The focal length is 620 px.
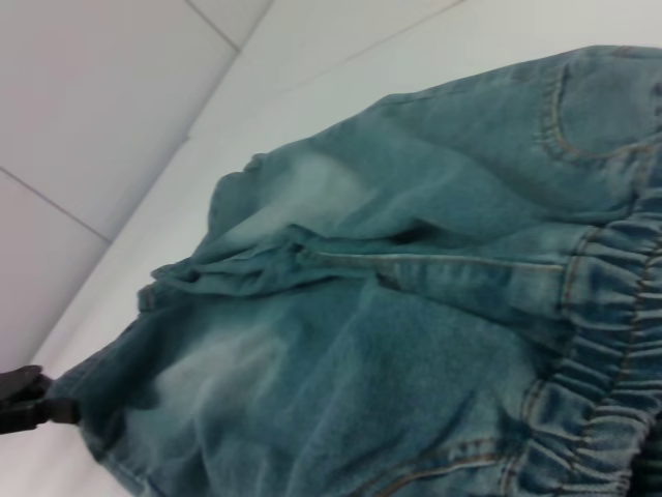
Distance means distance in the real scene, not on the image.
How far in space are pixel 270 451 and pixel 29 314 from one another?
65.0 cm

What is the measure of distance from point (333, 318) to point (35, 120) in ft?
2.223

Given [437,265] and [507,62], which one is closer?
[437,265]

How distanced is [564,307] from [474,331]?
0.144 ft

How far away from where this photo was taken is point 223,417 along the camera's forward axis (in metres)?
0.384

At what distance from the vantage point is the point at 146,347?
529 mm

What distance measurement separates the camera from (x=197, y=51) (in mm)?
1010

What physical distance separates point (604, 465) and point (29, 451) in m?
0.600

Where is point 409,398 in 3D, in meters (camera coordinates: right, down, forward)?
(0.033, 0.067, 0.286)

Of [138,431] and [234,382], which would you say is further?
[138,431]

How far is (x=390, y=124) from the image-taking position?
0.456 metres

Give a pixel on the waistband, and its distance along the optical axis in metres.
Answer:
(600,342), 0.231 metres

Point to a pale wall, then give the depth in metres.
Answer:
(93, 93), 0.913 metres

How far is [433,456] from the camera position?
260mm

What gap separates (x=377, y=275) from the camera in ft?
1.169

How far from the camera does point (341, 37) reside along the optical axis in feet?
2.339

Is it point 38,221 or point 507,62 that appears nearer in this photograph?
point 507,62

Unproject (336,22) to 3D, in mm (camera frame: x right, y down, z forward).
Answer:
(0, -276, 764)

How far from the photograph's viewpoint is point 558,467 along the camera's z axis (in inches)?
8.59
